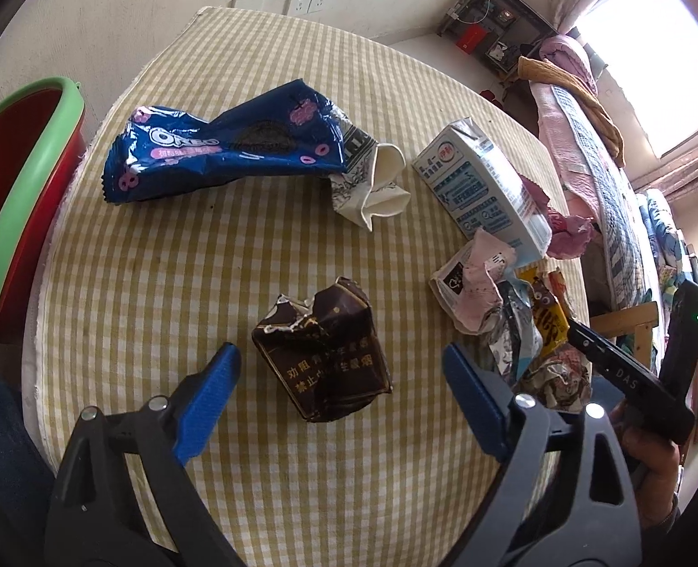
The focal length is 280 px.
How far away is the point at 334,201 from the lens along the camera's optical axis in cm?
13.4

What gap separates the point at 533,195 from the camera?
6.57 inches

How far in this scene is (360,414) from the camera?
0.461ft

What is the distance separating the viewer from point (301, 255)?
0.15 metres

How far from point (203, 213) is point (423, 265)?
13.9 centimetres

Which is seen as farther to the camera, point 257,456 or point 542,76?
point 542,76

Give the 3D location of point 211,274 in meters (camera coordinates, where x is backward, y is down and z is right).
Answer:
(-0.129, -0.004, -0.070)

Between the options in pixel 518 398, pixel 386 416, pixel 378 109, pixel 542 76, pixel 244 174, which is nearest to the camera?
pixel 518 398

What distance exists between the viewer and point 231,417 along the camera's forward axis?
0.385 ft

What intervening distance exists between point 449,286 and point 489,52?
2.44 meters

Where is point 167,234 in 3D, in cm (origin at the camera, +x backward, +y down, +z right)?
(-12.4, -2.5, -9.7)

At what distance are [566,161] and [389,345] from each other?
59.3 cm

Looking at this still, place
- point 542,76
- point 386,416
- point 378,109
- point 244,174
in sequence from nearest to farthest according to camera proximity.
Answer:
1. point 244,174
2. point 386,416
3. point 378,109
4. point 542,76

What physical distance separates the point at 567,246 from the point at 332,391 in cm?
26.1

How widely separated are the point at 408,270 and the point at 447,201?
6.7 cm

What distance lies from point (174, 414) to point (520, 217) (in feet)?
0.68

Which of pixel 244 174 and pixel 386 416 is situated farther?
pixel 386 416

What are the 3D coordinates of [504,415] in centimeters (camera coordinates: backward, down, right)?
(-6.5, 3.9, 4.6)

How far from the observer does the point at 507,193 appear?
0.15m

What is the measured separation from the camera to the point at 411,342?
16.2 cm

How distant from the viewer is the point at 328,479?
0.12 m

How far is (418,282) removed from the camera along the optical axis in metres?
0.17
